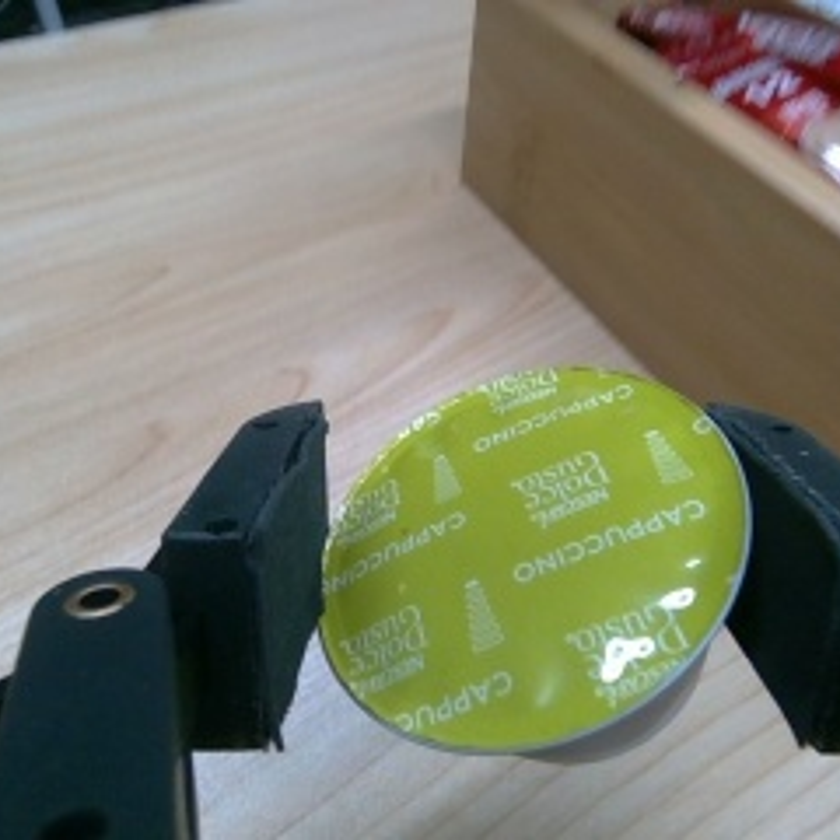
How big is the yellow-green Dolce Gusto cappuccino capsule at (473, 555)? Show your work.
Physical size ≈ 4.4 cm
Edge pixels: (330, 544), (738, 577)
Size in the image = √((738 − 330)² + (577 − 544)²) = 409 px
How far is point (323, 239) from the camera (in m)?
0.258
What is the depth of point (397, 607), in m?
0.077
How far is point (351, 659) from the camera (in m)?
0.078
